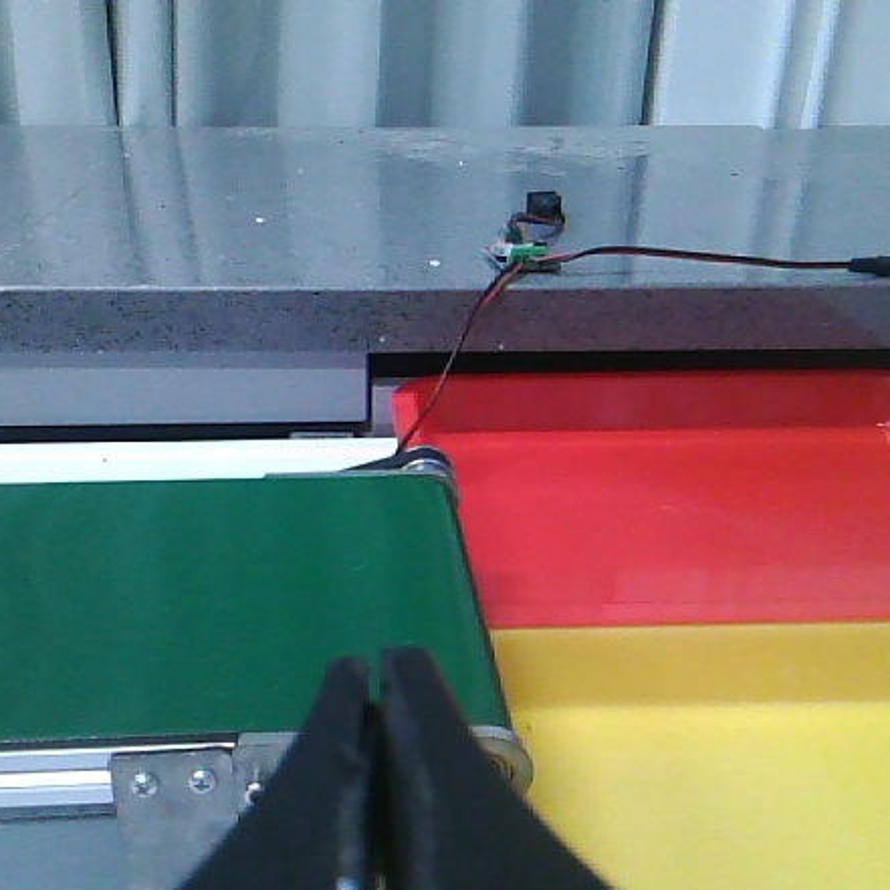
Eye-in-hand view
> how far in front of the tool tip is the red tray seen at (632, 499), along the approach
396 mm.
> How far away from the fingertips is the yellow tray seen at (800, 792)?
281 mm.
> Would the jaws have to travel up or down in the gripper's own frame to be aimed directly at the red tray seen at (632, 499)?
Down.
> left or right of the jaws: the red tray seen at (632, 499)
Right.
